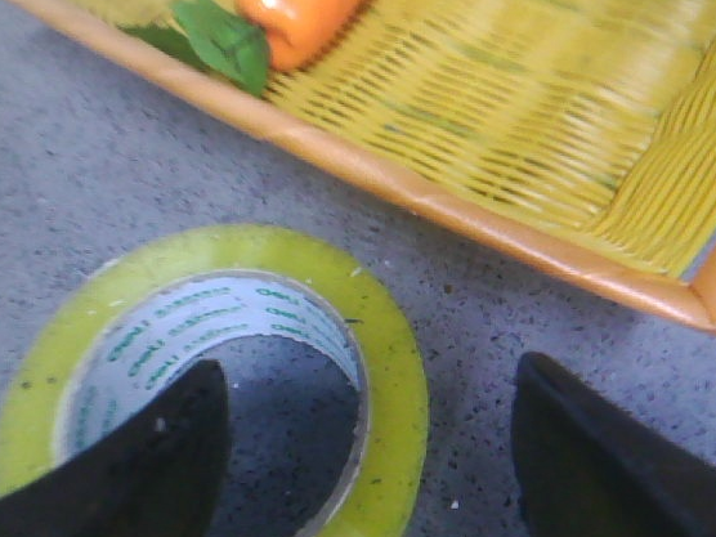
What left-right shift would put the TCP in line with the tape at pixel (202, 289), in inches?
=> Left: 2 inches.
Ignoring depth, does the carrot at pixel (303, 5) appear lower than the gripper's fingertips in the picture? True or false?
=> False.
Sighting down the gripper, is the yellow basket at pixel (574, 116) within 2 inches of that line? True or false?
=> False.
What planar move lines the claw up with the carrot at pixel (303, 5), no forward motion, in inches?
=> Left: 1 inch / up: 3 inches.
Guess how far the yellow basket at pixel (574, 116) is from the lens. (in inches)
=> 10 inches.
